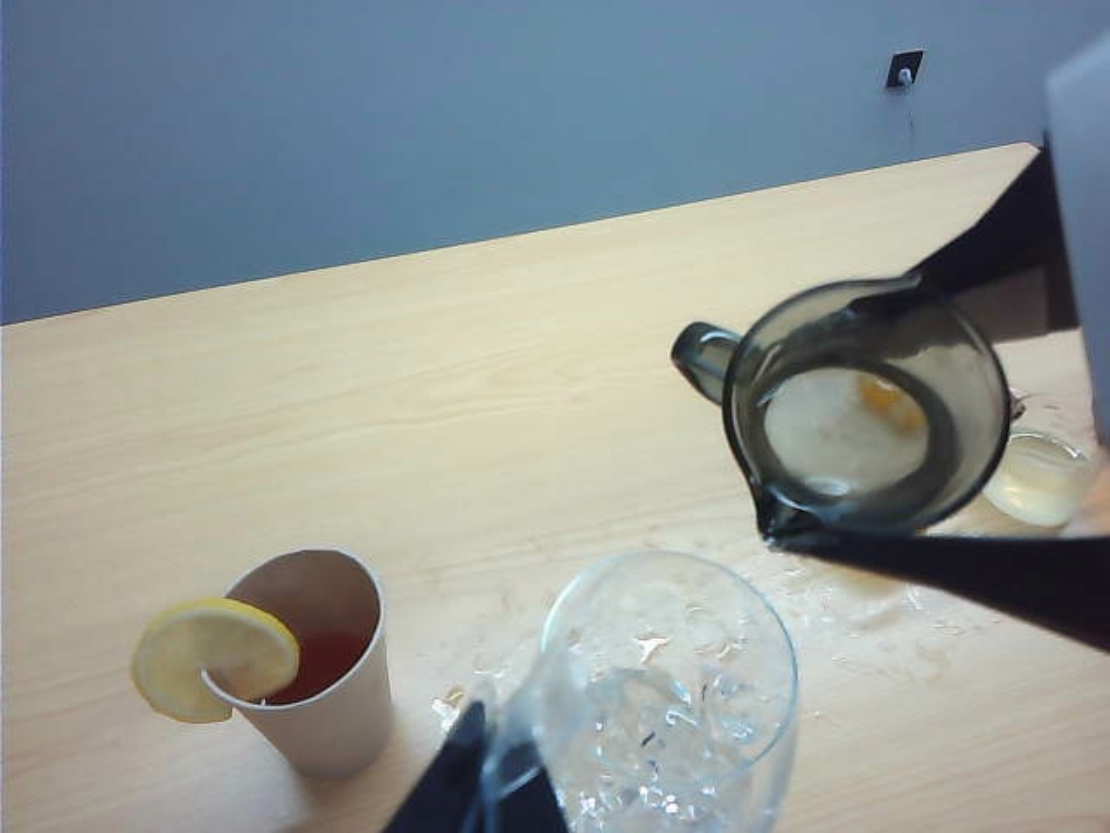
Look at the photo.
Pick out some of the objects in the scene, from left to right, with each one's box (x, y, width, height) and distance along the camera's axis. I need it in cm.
- lemon slice: [132, 597, 168, 125]; 32.2 cm
- paper cup: [205, 548, 187, 229]; 33.3 cm
- black power outlet: [886, 50, 38, 39]; 124.6 cm

